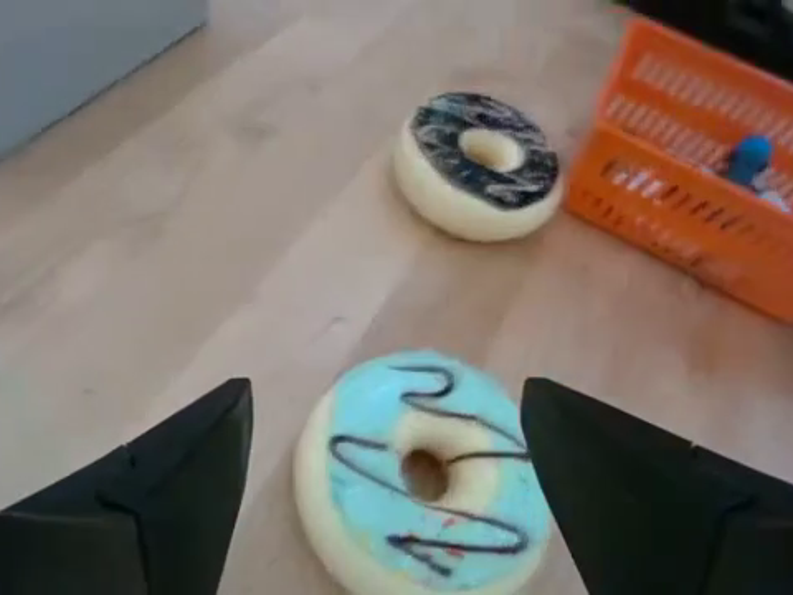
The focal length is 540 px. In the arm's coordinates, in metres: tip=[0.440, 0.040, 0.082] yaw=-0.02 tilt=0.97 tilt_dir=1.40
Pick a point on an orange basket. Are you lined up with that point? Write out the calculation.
Orange basket: pixel (689, 99)
Spot straight below the gripper: (327, 481)
Offset right in the image: about 0.198 m
Offset up in the image: about 0.213 m
Image right, in the arm's axes = (cos(yaw), sin(yaw)) = (cos(-0.02), sin(-0.02)) = (1.000, -0.020)
Image up, in the arm's axes = (-sin(yaw), cos(yaw)) = (0.020, 1.000)
Move = offset right * image right + offset up * image up = 0.198 * (1.000, -0.020) + 0.213 * (0.020, 1.000) = (0.202, 0.209) m
New position = tip + move = (0.440, 0.040) + (0.202, 0.209) = (0.642, 0.249) m
Distance to move = sqrt(0.202^2 + 0.209^2) = 0.291 m
Lined up (within 0.02 m)? 0.291 >= 0.02, so no
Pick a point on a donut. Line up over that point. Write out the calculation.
Donut: pixel (476, 162)
Spot straight below the gripper: (327, 481)
Offset right in the image: about 0.064 m
Offset up in the image: about 0.141 m
Image right, in the arm's axes = (cos(yaw), sin(yaw)) = (cos(-0.02), sin(-0.02)) = (1.000, -0.020)
Image up, in the arm's axes = (-sin(yaw), cos(yaw)) = (0.020, 1.000)
Move = offset right * image right + offset up * image up = 0.064 * (1.000, -0.020) + 0.141 * (0.020, 1.000) = (0.067, 0.140) m
New position = tip + move = (0.440, 0.040) + (0.067, 0.140) = (0.507, 0.180) m
Distance to move = sqrt(0.067^2 + 0.140^2) = 0.155 m
Already lined up (within 0.02 m)? 0.155 >= 0.02, so no
